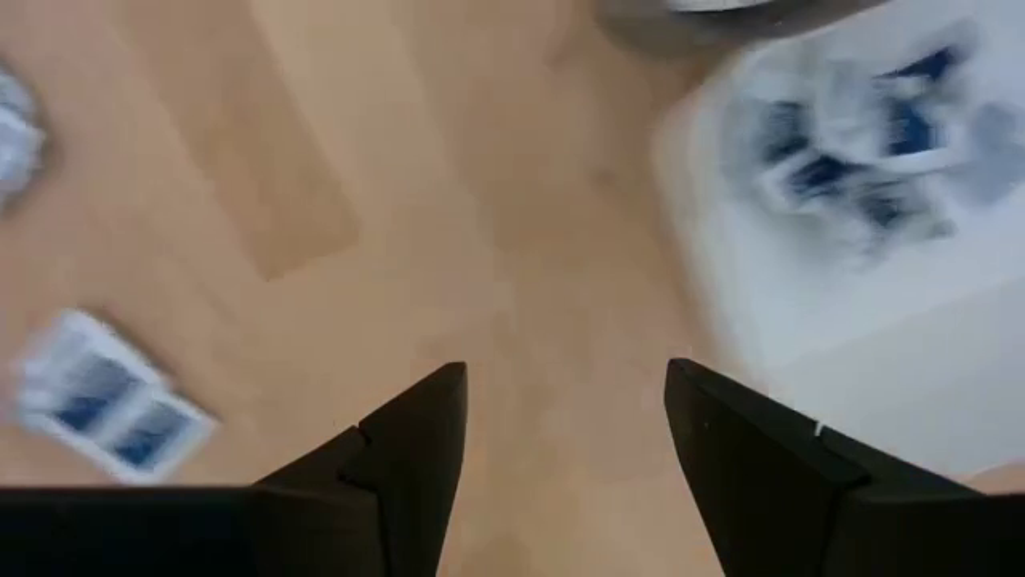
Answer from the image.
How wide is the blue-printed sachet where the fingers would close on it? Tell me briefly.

The real width of the blue-printed sachet is roughly 75 mm.

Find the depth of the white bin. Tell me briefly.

The z-distance from the camera to the white bin is 201 mm.

